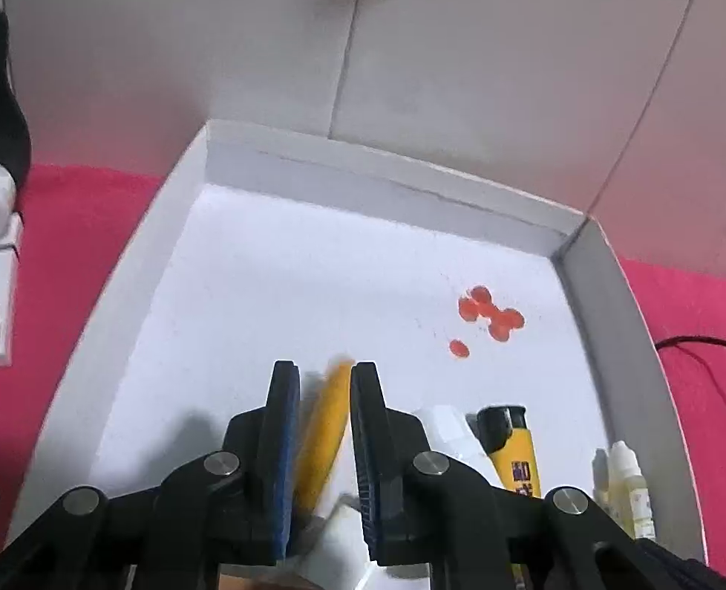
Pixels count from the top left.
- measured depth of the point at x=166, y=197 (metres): 0.20
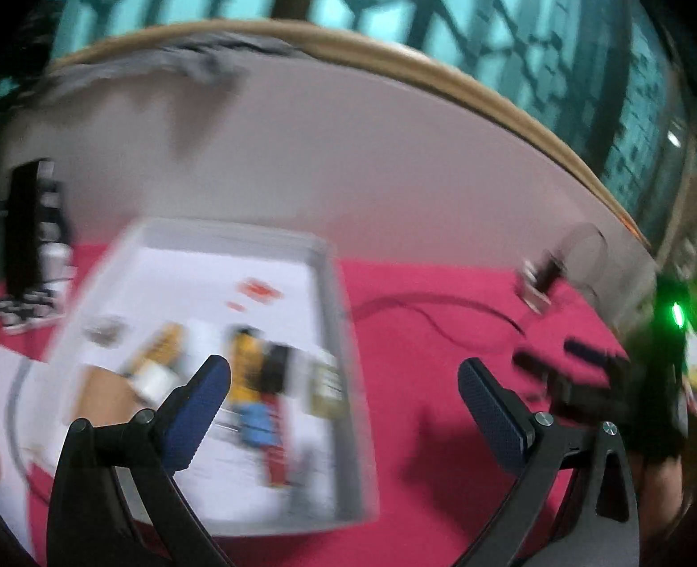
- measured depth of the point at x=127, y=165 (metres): 0.22
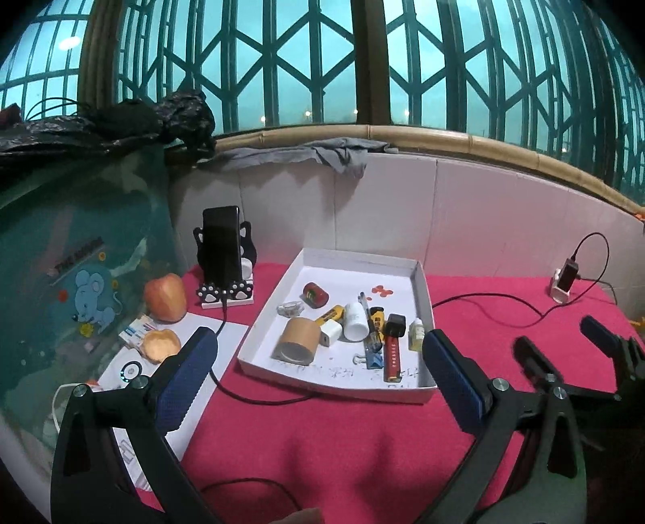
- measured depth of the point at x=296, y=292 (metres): 0.47
